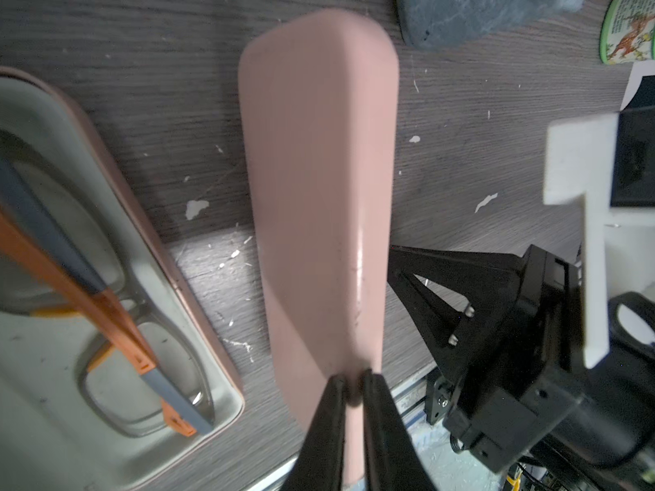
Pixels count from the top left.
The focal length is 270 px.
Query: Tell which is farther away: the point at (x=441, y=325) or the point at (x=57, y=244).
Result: The more distant is the point at (x=441, y=325).
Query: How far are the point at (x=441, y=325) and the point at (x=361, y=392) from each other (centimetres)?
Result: About 8.2cm.
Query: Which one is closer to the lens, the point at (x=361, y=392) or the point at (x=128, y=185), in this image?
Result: The point at (x=361, y=392) is nearer the lens.
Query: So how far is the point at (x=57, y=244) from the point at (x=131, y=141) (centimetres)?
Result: The distance is about 4.2cm.
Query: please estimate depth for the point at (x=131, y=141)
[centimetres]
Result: 11.1cm, roughly.
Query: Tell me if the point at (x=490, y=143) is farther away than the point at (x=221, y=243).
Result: yes
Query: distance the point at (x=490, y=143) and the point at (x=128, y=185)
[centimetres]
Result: Close to 24.8cm.
